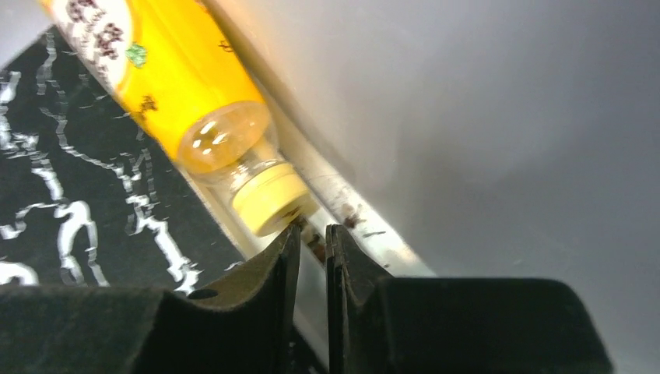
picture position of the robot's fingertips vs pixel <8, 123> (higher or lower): lower
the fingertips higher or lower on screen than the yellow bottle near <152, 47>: lower
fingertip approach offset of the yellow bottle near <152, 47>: 1.7 in
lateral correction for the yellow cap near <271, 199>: left
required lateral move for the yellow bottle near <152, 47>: left
